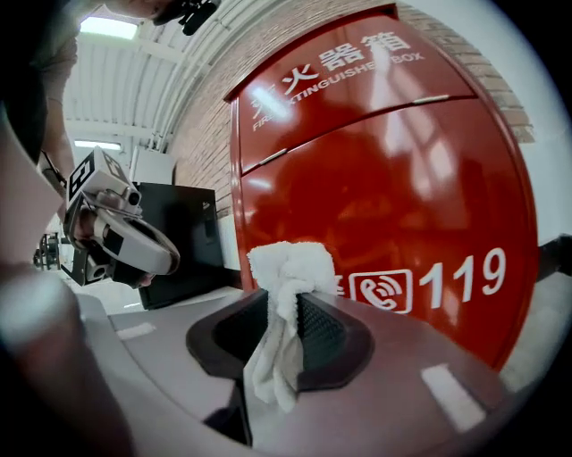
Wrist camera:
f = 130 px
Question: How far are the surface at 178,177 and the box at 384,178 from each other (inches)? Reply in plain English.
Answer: Between the surface at 178,177 and the box at 384,178, the distance is 81 inches.

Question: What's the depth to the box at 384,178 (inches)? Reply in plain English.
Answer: As far as I can tell, the box at 384,178 is 3 inches from the camera.

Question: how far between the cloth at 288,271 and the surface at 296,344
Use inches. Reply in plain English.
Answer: Measured in 3D, the distance from the cloth at 288,271 to the surface at 296,344 is 3 inches.

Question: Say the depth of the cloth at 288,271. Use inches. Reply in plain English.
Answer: Seen from the camera, the cloth at 288,271 lies at a depth of 4 inches.

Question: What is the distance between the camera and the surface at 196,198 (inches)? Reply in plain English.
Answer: The scene depth at the surface at 196,198 is 22 inches.

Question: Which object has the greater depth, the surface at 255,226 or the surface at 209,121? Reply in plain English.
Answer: Of the surface at 255,226 and the surface at 209,121, the one farther from the camera is the surface at 209,121.

